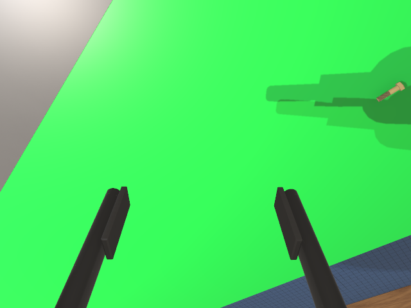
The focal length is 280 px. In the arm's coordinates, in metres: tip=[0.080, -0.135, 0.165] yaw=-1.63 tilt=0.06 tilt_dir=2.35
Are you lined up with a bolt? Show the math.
Bolt: at (391, 91)
Where the gripper would land: (208, 92)
Gap right in the picture ≈ 0.139 m
Gap up in the picture ≈ 0.006 m
Picture right, in the arm's axes = (cos(yaw), sin(yaw)) = (cos(-1.63), sin(-1.63)) = (-0.059, -0.998)
Picture up, in the arm's axes = (-sin(yaw), cos(yaw)) = (0.998, -0.059)
Move = gap right · picture right + gap up · picture up = 0.139 · (-0.059, -0.998) + 0.006 · (0.998, -0.059) = (-0.002, -0.139) m
Goal = tip + move = (0.080, -0.135) + (-0.002, -0.139) = (0.078, -0.274) m
Length of the move = √((-0.002)² + (-0.139)²) = 0.139 m
Lined up (within 0.02 m)? 0.139 ≥ 0.02, so no
